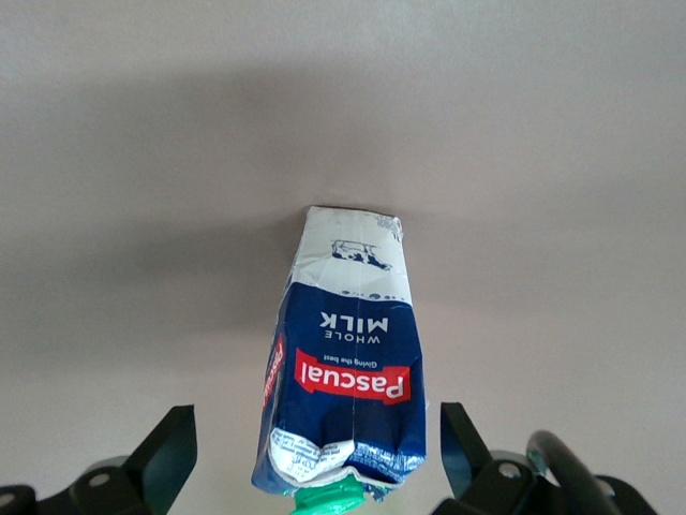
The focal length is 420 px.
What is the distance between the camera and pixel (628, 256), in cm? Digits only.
36.1
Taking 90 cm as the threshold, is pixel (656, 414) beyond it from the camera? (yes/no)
no
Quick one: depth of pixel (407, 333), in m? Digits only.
0.215
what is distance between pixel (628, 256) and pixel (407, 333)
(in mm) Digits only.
265
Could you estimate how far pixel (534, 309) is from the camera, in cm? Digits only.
38.3
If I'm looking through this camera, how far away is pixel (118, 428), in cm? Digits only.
43.2
